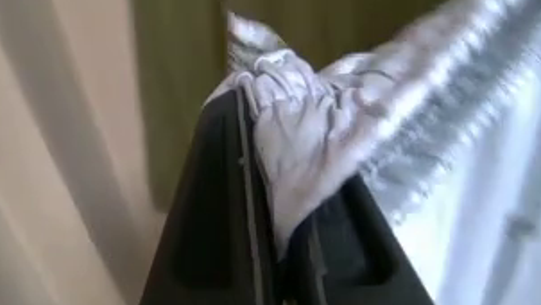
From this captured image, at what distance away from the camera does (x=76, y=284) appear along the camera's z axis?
28.68 inches

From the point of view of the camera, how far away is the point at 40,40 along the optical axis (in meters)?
0.538

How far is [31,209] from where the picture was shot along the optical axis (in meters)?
0.625

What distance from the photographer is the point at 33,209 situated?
0.626 meters

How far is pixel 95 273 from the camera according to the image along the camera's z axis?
751 millimetres

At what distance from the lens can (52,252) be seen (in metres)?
0.679

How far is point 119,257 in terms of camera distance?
760mm

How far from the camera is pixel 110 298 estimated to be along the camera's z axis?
2.615ft
